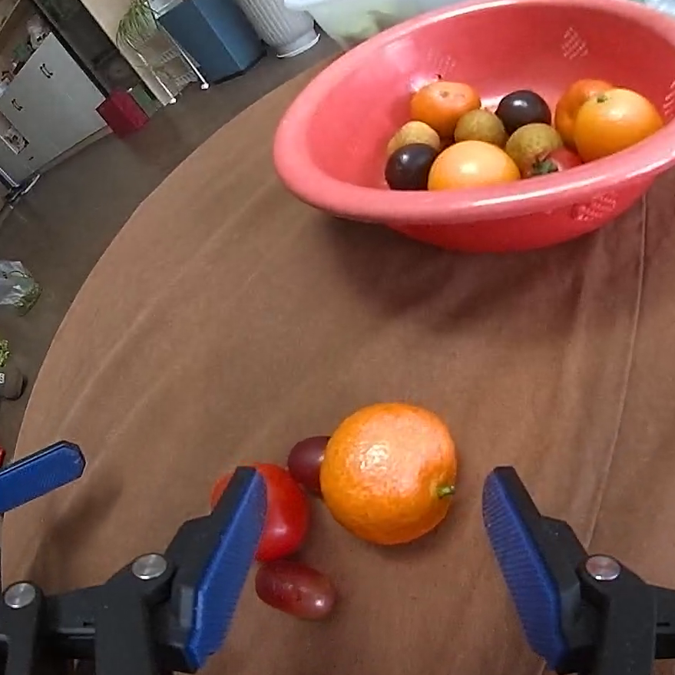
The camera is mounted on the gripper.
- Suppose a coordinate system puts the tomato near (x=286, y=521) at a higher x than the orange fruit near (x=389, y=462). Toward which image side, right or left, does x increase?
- Left.
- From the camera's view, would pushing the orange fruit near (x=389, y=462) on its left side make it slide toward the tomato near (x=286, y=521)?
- No.
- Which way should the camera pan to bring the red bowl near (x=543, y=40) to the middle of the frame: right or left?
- Right.
